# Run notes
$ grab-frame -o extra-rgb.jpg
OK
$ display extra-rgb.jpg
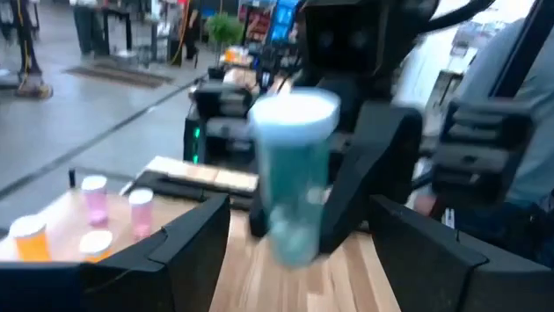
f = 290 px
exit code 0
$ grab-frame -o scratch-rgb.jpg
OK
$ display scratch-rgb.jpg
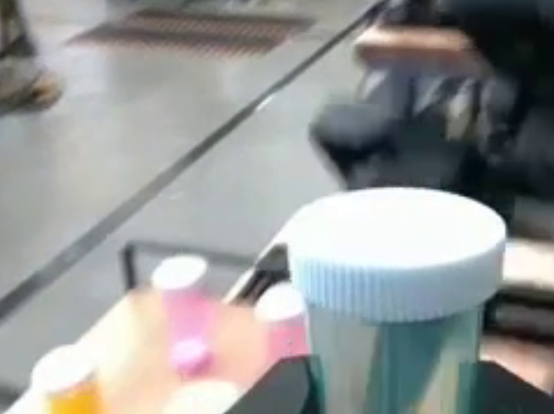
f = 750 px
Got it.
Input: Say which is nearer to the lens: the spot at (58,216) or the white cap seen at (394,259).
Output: Going with the white cap seen at (394,259).
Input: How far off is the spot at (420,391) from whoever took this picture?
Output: Around 0.09 m.
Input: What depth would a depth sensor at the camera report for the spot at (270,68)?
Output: The camera is 4.31 m from the spot at (270,68).
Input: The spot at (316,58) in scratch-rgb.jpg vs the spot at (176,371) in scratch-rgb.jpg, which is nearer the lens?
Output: The nearer one is the spot at (176,371) in scratch-rgb.jpg.
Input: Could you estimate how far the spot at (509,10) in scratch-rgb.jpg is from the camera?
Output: About 0.16 m.
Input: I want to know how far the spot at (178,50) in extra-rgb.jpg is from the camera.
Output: 5.12 m from the camera.
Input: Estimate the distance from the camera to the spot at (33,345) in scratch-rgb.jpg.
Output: Roughly 2.15 m from the viewpoint.
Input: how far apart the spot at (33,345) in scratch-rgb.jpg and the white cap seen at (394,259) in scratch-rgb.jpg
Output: approx 2.21 m
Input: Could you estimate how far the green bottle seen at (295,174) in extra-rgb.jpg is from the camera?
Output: Estimated at 0.10 m.
